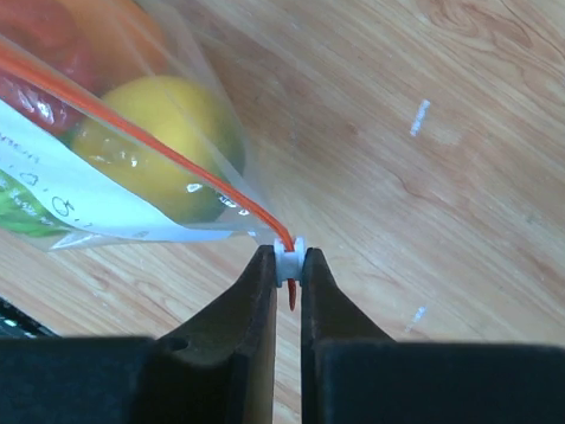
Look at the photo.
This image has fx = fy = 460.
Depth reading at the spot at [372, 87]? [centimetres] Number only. 31.7
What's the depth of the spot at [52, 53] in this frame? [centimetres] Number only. 20.1
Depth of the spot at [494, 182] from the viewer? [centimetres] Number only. 31.6
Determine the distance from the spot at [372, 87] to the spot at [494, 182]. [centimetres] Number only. 11.0
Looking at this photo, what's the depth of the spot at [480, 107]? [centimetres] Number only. 31.0
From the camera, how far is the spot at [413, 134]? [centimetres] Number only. 31.8
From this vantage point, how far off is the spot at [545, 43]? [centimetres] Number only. 29.8
